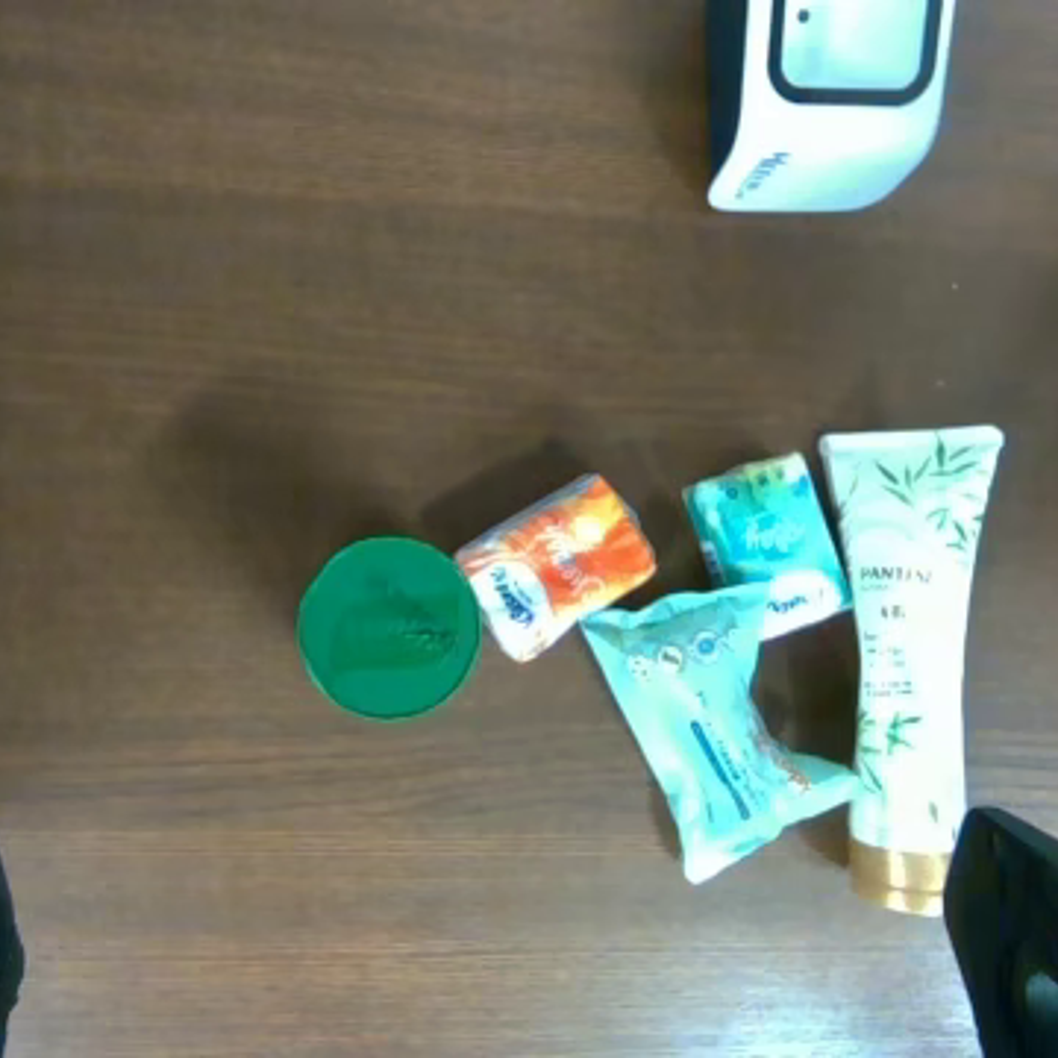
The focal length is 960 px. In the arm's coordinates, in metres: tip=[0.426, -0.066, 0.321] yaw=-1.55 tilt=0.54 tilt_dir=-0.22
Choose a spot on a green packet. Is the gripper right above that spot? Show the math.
Green packet: at (747, 789)
Where the gripper would land: (387, 671)
Offset right in the image ≈ 0.152 m
Offset up in the image ≈ -0.053 m
Image right, in the arm's axes = (cos(yaw), sin(yaw)) = (cos(-1.55), sin(-1.55)) = (0.021, -1.000)
Image up, in the arm's axes = (-sin(yaw), cos(yaw)) = (1.000, 0.021)
Move = offset right × image right + offset up × image up = 0.152 × (0.021, -1.000) + (-0.053) × (1.000, 0.021) = (-0.050, -0.153) m
Target = tip + move = (0.426, -0.066) + (-0.050, -0.153) = (0.376, -0.219) m
Distance to move = √((-0.050)² + (-0.153)²) = 0.161 m
Lined up (within 0.02 m)? 0.161 ≥ 0.02, so no
